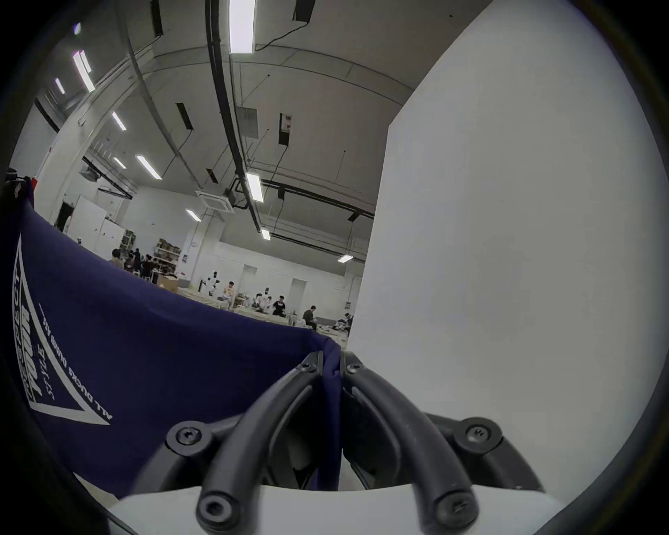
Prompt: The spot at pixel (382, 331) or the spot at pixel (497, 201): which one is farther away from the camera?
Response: the spot at pixel (382, 331)

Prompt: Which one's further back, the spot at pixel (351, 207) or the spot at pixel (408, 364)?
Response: the spot at pixel (351, 207)

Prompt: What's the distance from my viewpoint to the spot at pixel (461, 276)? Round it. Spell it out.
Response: forty-seven centimetres

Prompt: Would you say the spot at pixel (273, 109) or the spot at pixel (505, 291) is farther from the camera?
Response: the spot at pixel (273, 109)

